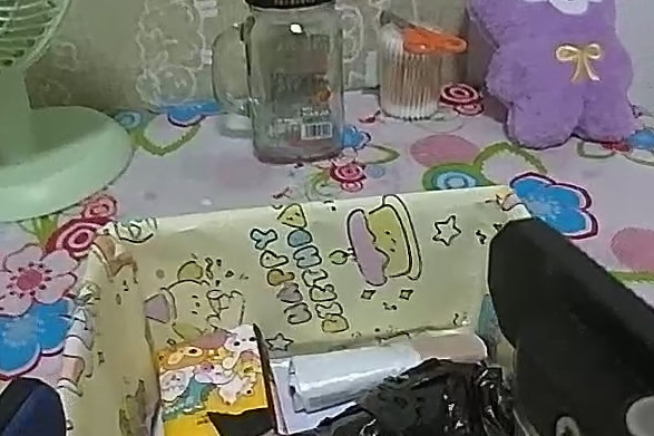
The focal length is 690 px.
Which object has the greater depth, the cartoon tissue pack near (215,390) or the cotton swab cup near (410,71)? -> The cotton swab cup
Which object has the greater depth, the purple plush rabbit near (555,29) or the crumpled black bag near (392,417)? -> The purple plush rabbit
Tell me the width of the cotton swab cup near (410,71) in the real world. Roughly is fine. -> Approx. 7 cm
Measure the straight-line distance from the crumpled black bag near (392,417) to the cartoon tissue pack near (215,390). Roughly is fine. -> Approx. 8 cm
